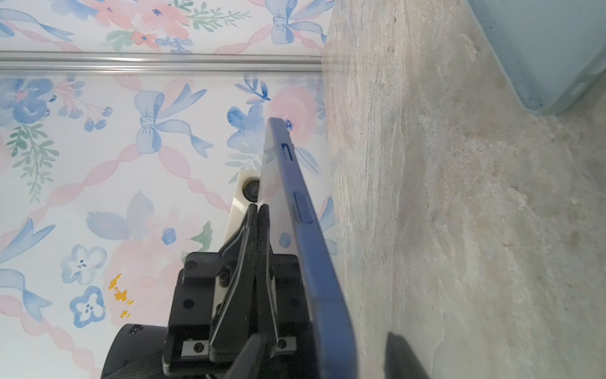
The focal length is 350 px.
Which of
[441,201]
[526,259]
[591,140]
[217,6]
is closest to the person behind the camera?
[591,140]

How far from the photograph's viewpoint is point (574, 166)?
0.137m

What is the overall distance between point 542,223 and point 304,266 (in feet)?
0.405

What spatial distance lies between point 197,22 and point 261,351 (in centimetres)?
72.6

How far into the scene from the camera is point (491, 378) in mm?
206

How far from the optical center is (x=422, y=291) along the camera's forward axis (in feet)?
0.974

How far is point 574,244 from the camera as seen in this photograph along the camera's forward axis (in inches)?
5.53

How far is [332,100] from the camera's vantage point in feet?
2.254

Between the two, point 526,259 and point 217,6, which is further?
point 217,6

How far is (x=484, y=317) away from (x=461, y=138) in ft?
0.343

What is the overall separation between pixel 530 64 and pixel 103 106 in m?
0.826

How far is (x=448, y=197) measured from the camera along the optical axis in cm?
24.2

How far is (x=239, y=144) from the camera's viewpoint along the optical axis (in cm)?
77.5

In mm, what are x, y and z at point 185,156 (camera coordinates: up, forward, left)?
(69, 756, 248)

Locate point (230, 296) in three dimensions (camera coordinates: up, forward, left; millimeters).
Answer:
(-53, 196, 38)

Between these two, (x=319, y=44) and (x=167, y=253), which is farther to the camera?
(x=319, y=44)

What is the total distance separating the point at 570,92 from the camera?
0.443 ft
